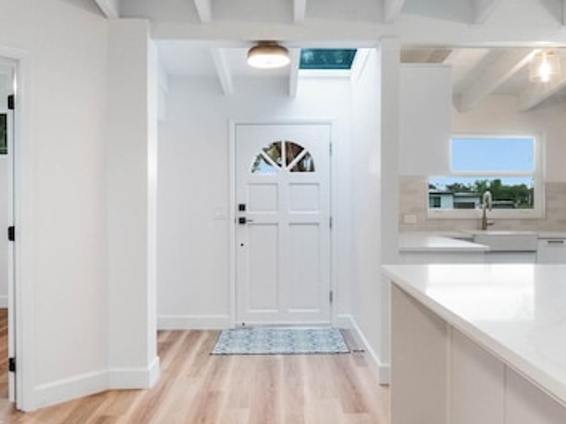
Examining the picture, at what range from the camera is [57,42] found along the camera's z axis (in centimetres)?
293

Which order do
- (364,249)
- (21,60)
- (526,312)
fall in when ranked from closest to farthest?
1. (526,312)
2. (21,60)
3. (364,249)

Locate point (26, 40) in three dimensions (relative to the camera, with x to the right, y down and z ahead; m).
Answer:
(-1.41, -0.95, 2.81)

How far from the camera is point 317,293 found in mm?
4777

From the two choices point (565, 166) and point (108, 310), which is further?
point (565, 166)

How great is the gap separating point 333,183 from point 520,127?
7.15ft

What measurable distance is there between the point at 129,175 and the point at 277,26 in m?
1.31

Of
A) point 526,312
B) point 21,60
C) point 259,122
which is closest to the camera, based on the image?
point 526,312

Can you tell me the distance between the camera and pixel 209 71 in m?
4.51

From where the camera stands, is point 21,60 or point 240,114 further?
point 240,114

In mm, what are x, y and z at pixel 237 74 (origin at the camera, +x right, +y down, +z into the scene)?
(-413, -1249, 4601)

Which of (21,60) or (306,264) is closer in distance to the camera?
(21,60)

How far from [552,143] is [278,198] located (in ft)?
9.74

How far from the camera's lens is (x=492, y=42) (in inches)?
126

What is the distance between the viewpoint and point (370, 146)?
357 centimetres

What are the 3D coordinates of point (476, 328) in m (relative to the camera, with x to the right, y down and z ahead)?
(0.44, 0.26, 1.16)

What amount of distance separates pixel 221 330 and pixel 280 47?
260 centimetres

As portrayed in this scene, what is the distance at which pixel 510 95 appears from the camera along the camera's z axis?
528cm

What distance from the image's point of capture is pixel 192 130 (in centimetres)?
470

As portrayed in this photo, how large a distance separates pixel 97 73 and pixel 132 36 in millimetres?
317

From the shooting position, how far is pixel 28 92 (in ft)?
9.24

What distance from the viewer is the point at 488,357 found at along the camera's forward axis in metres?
1.80

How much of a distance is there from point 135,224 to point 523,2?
9.19 feet
